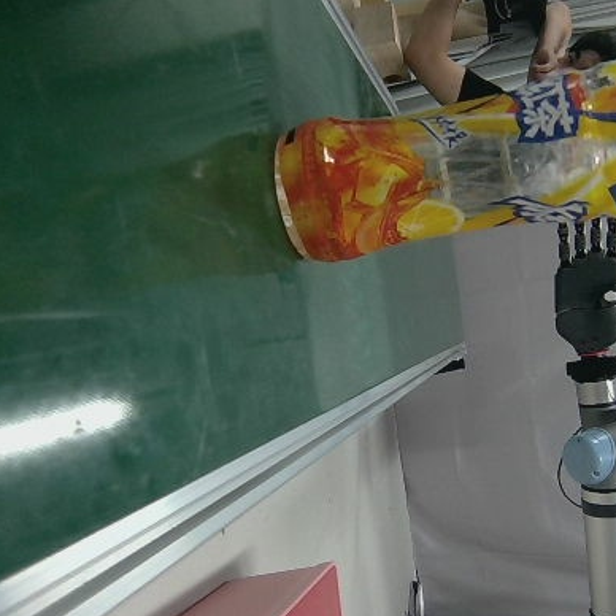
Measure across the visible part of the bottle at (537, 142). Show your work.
Real size ≈ 6.1 cm
Opposite edges: (526, 86), (553, 223)
Size in pixels = √((553 − 526)² + (223 − 86)²) = 140 px
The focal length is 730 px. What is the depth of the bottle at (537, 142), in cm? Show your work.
Depth = focal length × real size / size in pixels = 730 × 6.1 / 140 = 31.8 cm
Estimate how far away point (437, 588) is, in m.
1.637
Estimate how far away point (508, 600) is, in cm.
160.4
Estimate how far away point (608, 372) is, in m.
1.189
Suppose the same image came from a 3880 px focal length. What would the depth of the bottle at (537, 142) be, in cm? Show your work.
Depth = focal length × real size / size in pixels = 3880 × 6.1 / 140 = 169.1 cm
